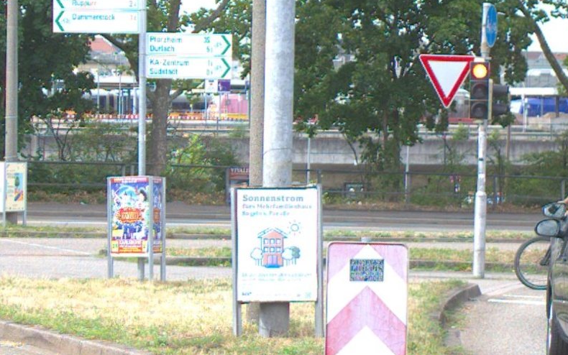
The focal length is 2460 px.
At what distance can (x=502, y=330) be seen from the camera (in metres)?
24.1

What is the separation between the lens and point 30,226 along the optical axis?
4353 cm

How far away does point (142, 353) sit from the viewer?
18.2 metres

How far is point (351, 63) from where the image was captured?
5909cm

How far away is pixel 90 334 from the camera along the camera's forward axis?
19683mm

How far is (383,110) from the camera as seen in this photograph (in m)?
61.3
